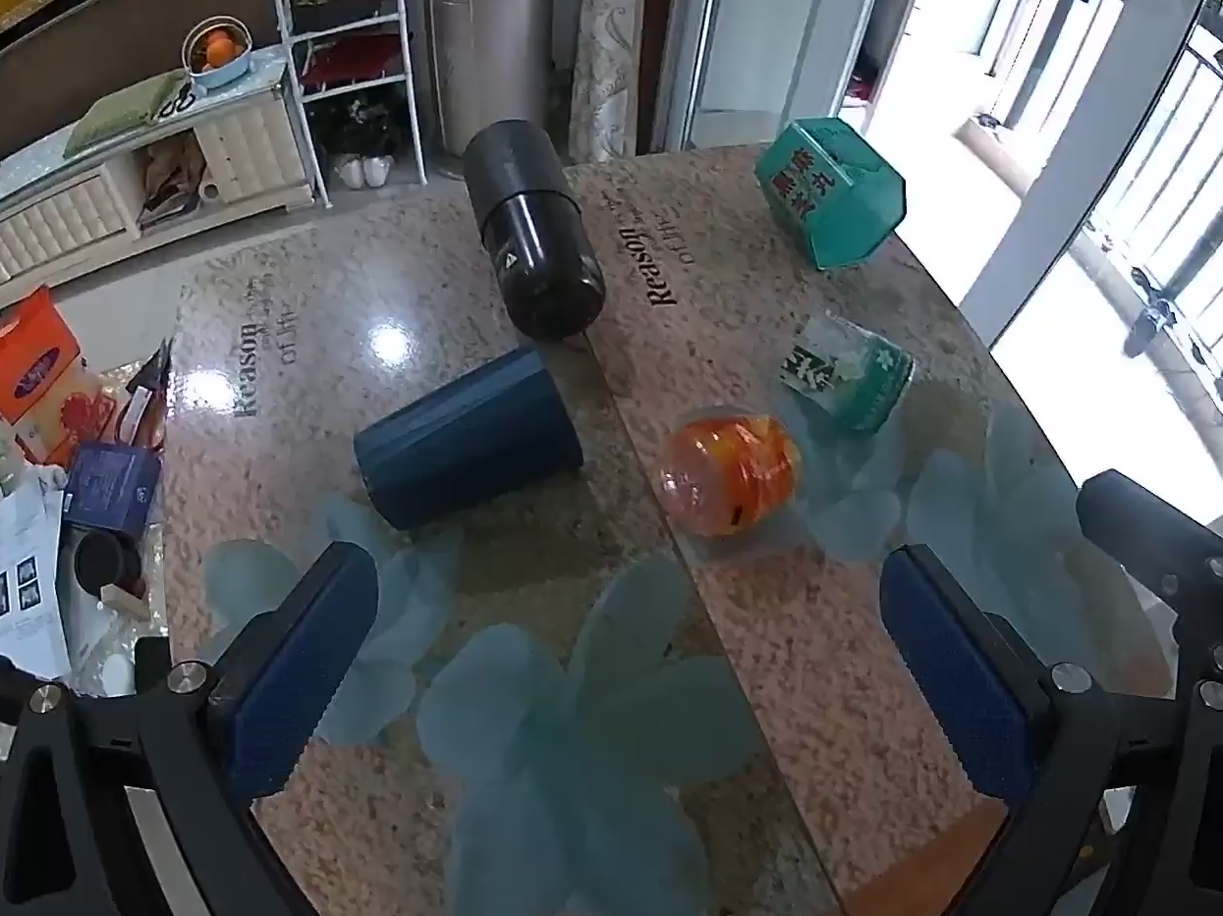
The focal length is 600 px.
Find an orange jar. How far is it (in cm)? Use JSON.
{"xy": [730, 472], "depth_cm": 29.9}
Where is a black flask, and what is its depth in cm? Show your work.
Position in the image: (533, 230)
Edge pixels: (483, 247), (581, 212)
Apparent span = sqrt((581 - 483)^2 + (247 - 212)^2) = 104 px
Physical span ≈ 7.1 cm
Distance = focal length * physical span / apparent span = 600 * 7.1 / 104 = 41.0 cm
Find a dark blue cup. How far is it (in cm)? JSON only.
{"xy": [467, 438], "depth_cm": 29.8}
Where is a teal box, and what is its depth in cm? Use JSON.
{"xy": [833, 205], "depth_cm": 42.2}
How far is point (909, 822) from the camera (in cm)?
24.6
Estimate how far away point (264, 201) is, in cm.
143.1
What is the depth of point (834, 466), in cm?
38.0
